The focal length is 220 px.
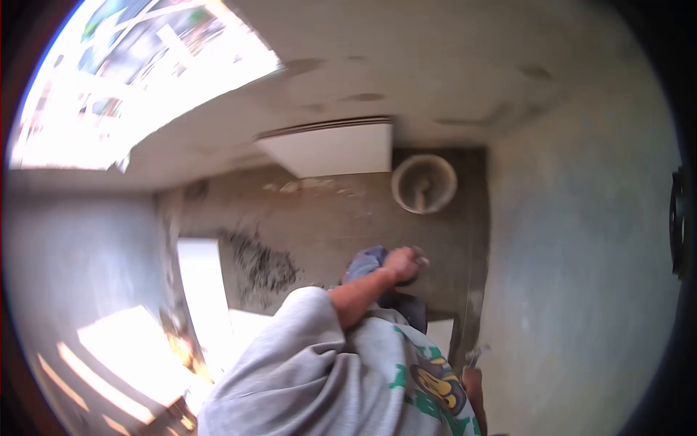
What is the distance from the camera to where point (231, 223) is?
137.8 cm

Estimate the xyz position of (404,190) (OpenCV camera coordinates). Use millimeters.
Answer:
(262, -149, 1008)

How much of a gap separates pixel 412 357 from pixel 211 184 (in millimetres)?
1621

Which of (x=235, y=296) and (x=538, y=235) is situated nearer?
(x=538, y=235)

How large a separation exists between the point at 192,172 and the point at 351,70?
1.263 meters

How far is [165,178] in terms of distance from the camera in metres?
1.194

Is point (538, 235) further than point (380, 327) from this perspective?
Yes

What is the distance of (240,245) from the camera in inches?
53.54

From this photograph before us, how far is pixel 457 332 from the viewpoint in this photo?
1.153 m

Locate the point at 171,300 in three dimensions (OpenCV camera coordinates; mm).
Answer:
(-1710, 751, 1558)

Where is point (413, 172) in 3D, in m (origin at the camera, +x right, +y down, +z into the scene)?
(0.299, -0.232, 0.976)

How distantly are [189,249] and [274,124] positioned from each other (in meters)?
1.388

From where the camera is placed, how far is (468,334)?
3.739 ft

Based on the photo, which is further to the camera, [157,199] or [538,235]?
[157,199]

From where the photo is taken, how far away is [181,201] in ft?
4.798

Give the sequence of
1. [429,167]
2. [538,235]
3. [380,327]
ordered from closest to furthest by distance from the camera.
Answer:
[380,327]
[538,235]
[429,167]

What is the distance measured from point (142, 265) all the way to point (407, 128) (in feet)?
8.113

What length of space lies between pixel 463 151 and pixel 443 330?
104.1 cm

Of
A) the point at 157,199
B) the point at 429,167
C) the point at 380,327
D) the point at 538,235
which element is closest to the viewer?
the point at 380,327

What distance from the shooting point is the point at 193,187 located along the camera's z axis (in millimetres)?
1371

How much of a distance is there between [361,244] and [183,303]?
1.739 m

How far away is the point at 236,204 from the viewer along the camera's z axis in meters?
1.384

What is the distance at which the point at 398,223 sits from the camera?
1.258 meters
